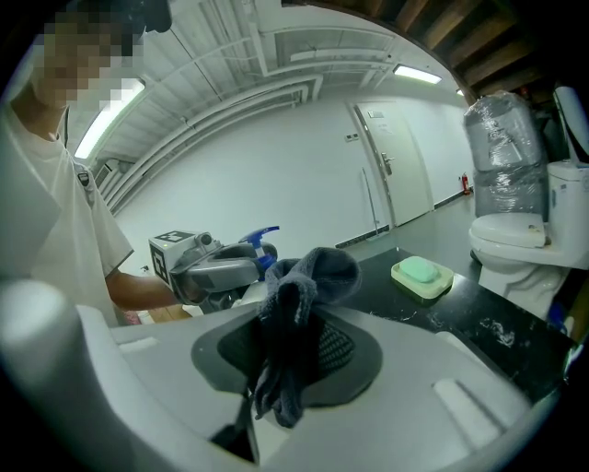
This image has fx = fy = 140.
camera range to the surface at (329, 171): 5.9 ft
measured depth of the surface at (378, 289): 0.9 ft
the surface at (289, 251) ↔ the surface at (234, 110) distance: 6.7 ft
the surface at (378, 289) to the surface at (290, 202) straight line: 5.6 ft
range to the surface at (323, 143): 5.7 ft
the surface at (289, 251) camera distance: 6.5 ft
